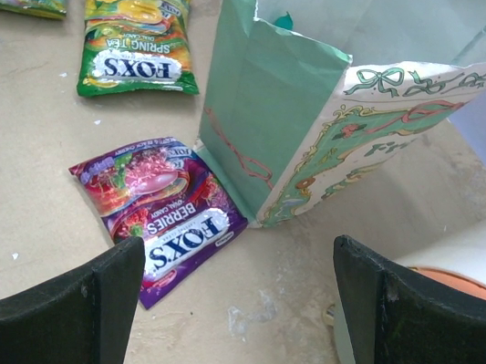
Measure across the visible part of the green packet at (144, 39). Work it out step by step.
True span ≈ 11.9 cm
Edge pixels: (85, 39), (187, 39)
Apparent span = 187 − 85 = 102 px
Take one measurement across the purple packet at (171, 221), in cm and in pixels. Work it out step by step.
True span ≈ 14.3 cm
Edge pixels: (130, 145), (197, 267)
Apparent span = √((197 − 130)² + (267 − 145)²) = 139 px
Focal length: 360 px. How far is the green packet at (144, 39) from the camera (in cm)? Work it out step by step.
Distance from the camera = focal length × true span / apparent span = 360 × 11.9 / 102 = 42.0 cm
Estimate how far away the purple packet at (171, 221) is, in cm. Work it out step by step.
Distance from the camera = focal length × true span / apparent span = 360 × 14.3 / 139 = 37.0 cm
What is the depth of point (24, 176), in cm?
36.4
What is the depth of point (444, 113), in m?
0.255
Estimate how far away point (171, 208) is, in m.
0.361
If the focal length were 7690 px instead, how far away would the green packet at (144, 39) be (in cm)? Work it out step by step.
Distance from the camera = focal length × true span / apparent span = 7690 × 11.9 / 102 = 897.2 cm
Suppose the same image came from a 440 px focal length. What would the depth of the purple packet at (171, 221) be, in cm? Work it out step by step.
Distance from the camera = focal length × true span / apparent span = 440 × 14.3 / 139 = 45.3 cm
